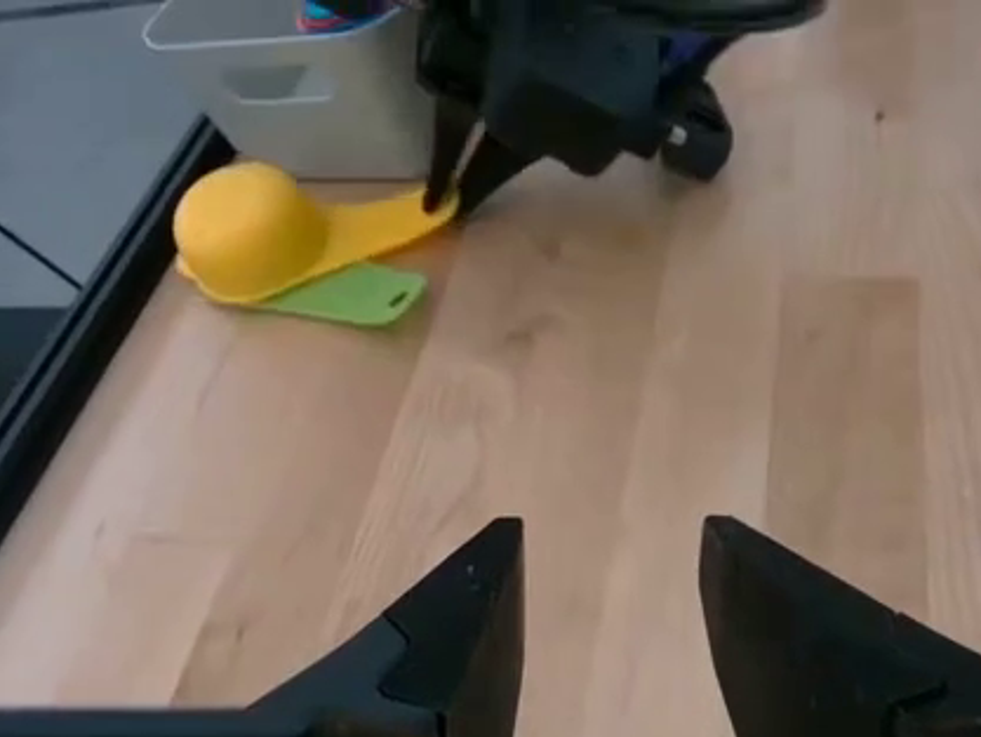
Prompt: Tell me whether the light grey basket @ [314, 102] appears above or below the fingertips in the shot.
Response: above

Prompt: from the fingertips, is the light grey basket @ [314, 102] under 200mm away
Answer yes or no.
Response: no

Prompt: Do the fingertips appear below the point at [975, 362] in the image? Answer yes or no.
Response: yes

